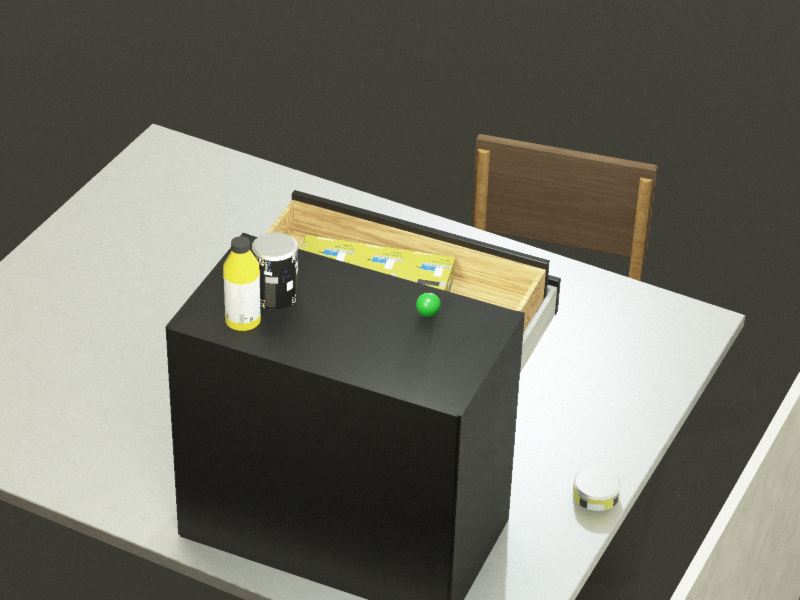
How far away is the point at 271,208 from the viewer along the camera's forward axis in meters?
4.45

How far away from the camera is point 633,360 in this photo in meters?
4.08

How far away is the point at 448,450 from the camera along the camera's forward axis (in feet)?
10.79

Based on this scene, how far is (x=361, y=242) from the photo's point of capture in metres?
3.70

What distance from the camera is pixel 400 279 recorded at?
350.2 centimetres

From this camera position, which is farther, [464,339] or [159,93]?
[159,93]

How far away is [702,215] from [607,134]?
1.549 ft

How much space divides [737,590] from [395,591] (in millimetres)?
676

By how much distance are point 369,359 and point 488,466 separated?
306 millimetres

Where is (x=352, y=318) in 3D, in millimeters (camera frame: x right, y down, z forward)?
(-77, 30, 3419)

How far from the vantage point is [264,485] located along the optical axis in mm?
3515

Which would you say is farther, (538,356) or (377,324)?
(538,356)

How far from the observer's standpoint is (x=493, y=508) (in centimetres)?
360.4

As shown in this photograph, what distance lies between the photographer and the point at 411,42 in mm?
6752

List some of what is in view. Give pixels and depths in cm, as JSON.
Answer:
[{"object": "ball", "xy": [428, 305], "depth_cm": 339.9}]

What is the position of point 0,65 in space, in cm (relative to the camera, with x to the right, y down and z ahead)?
(-125.3, -73.6, 659.1)

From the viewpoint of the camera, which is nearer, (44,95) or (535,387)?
(535,387)

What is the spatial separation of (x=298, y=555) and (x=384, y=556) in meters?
0.17
